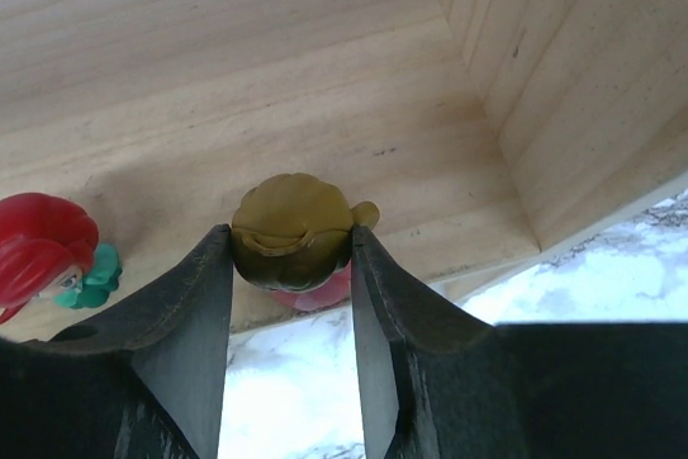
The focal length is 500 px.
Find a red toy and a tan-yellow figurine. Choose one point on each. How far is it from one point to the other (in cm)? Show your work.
Red toy: pixel (33, 244), depth ≈ 14.1 cm
Tan-yellow figurine: pixel (294, 221), depth ≈ 12.7 cm
Difference across the image ≈ 7.5 cm
Depth difference = 14.1 − 12.7 = 1.4 cm
Distance = √(difference across the image² + depth difference²) = √(7.5² + 1.4²) = 7.6 cm
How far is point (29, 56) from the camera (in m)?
0.222
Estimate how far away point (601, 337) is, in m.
0.033
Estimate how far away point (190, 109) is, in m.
0.204
